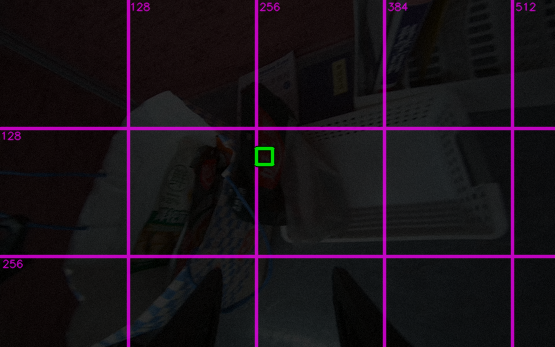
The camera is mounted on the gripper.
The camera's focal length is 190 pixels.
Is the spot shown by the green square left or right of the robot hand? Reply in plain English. My answer: left.
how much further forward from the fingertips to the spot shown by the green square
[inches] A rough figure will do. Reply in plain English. 6 inches or so.
